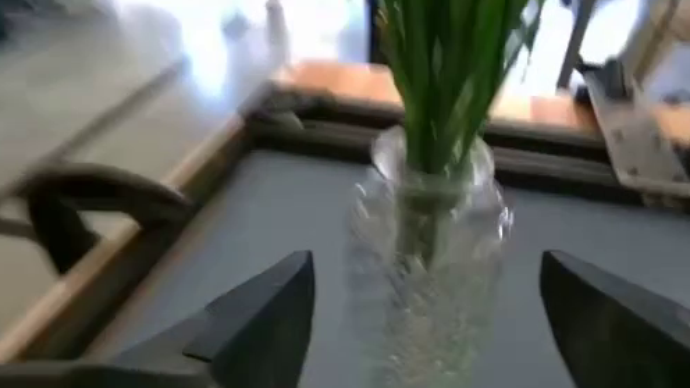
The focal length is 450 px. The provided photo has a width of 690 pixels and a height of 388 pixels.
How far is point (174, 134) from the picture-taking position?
200.2 cm

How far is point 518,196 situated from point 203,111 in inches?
80.02

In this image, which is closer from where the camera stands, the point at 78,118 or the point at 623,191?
the point at 623,191

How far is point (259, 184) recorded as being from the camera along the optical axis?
339 millimetres

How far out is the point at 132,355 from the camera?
63mm

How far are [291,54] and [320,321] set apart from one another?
8.612 feet

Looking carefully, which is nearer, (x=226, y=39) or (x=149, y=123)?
(x=149, y=123)

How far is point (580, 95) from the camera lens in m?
0.429

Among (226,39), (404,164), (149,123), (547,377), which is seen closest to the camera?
(404,164)

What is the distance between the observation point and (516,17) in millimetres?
93

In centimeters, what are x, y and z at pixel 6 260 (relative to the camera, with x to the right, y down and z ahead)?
(-100.8, 20.0, 143.6)

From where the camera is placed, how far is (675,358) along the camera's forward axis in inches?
2.31

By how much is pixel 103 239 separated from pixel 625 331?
10.95 inches

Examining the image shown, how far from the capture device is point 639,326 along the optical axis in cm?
6.6

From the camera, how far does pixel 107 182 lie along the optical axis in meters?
0.274

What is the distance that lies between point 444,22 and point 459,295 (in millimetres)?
81

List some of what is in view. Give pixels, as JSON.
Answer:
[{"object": "clear glass vase", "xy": [431, 287]}]

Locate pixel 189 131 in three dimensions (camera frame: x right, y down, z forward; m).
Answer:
(-0.667, -0.272, 2.023)
